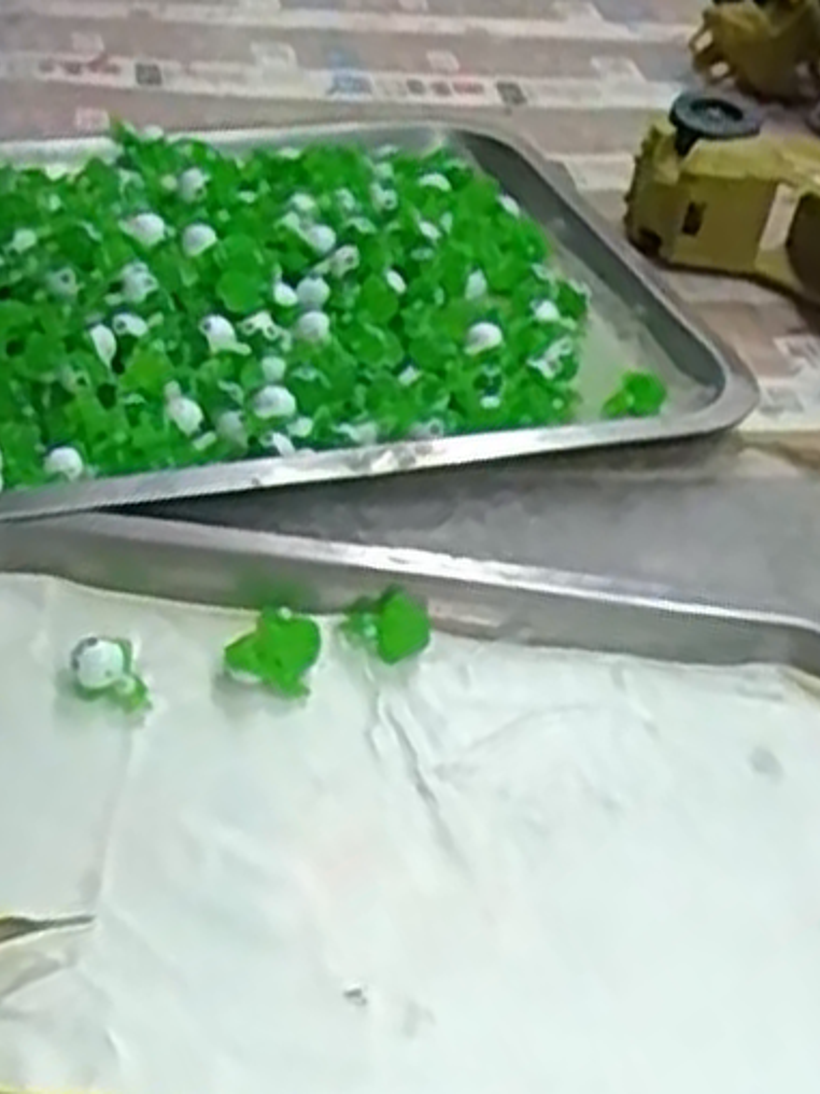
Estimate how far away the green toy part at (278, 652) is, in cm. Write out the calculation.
Endpoints: (222, 657), (309, 689)
Physical size ≈ 2.8 cm
Size in pixels = √((309 − 222)² + (689 − 657)²) = 93 px
Focal length ≈ 1540 px
Depth = focal length × physical size ÷ size in pixels = 1540 × 2.8 ÷ 93 = 46.4 cm
